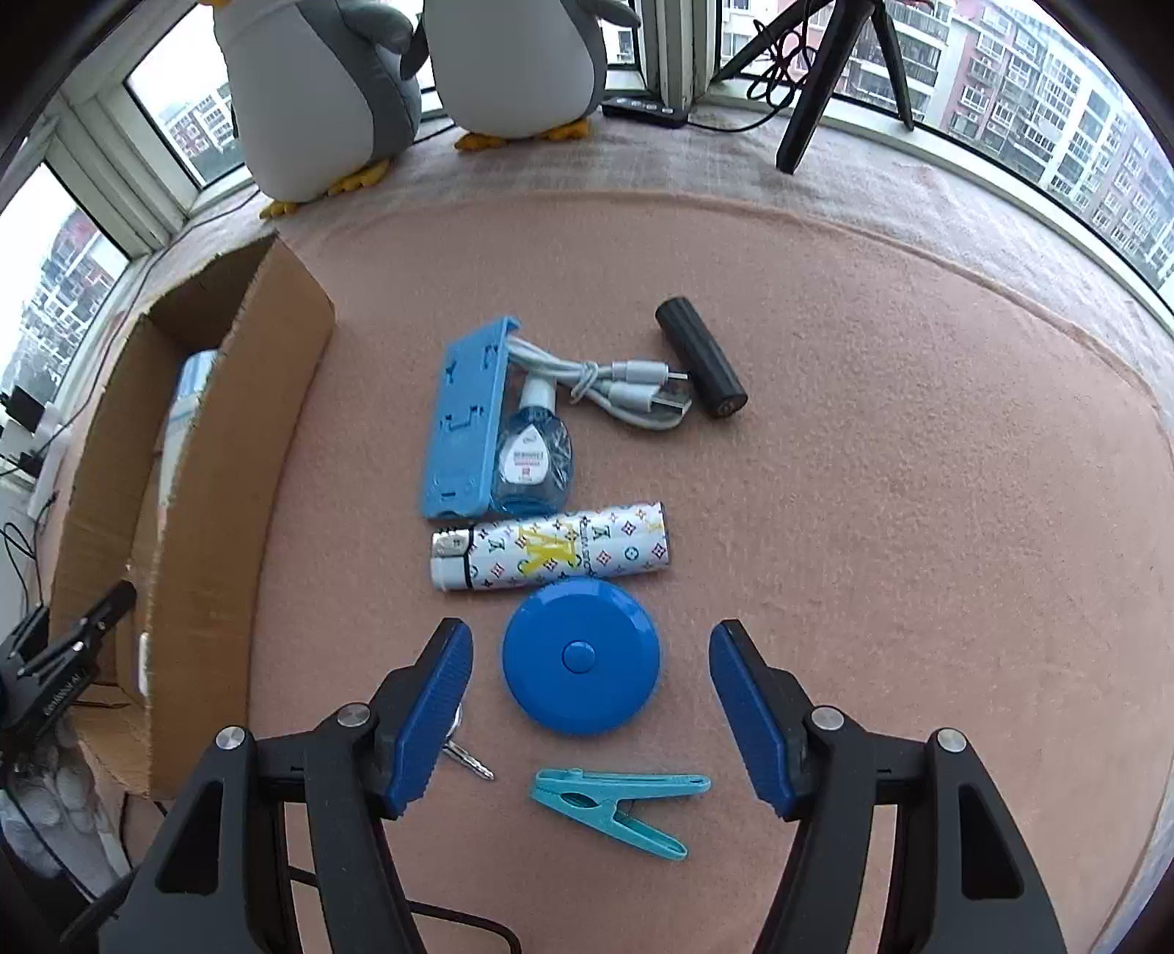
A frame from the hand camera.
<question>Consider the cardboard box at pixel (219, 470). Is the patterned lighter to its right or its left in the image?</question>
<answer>right</answer>
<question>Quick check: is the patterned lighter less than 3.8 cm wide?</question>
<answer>Yes.</answer>
